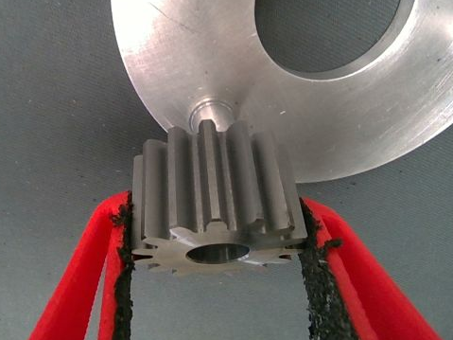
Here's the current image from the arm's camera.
**Question:** Please tell me the depth of the gear as seen from the camera.
[A] 7.6 cm
[B] 4.6 cm
[C] 1.7 cm
[D] 2.8 cm
**Answer:** A

**Question:** Would you mind estimating how wide the gear is?
[A] 3.8 cm
[B] 1.9 cm
[C] 7.7 cm
**Answer:** A

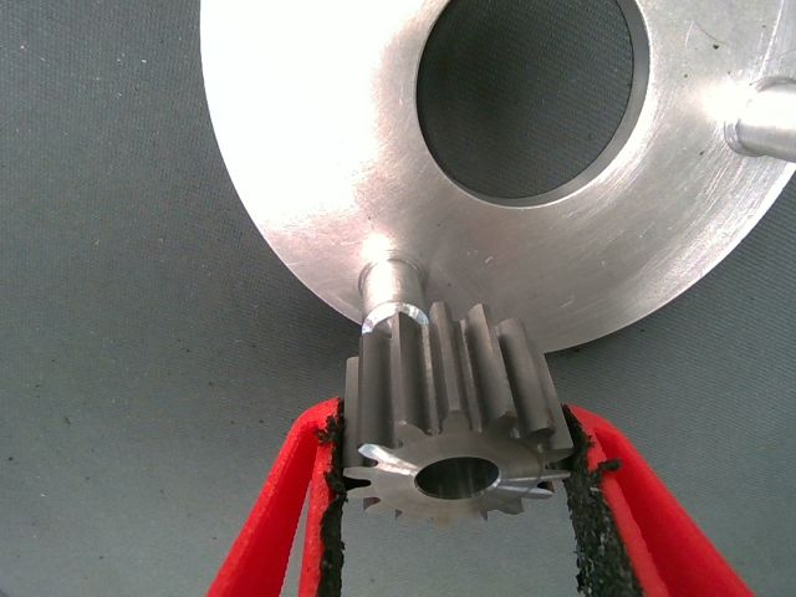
**Question:** Please tell me the depth of the gear as seen from the camera.
[A] 7.7 cm
[B] 5.0 cm
**Answer:** A

